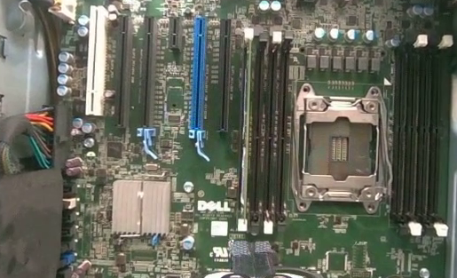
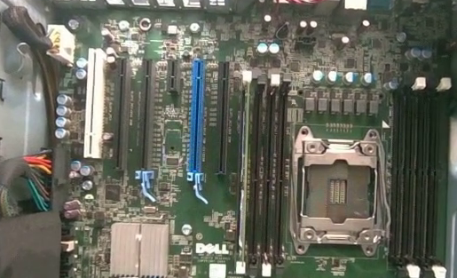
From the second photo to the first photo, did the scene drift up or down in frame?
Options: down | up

up

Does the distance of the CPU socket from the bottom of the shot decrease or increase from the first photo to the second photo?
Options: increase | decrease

decrease

